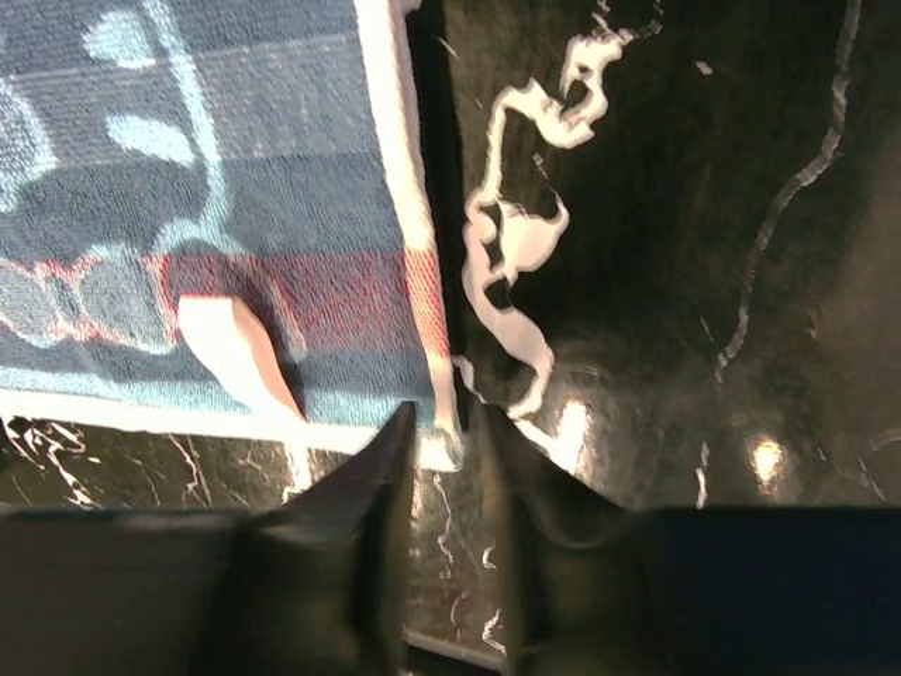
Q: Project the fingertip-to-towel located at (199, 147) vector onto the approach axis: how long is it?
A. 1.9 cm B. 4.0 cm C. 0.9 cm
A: B
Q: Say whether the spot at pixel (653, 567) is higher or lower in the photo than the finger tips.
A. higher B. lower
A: B
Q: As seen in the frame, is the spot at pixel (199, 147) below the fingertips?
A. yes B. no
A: B
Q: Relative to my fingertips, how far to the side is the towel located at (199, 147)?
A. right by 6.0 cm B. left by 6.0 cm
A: B
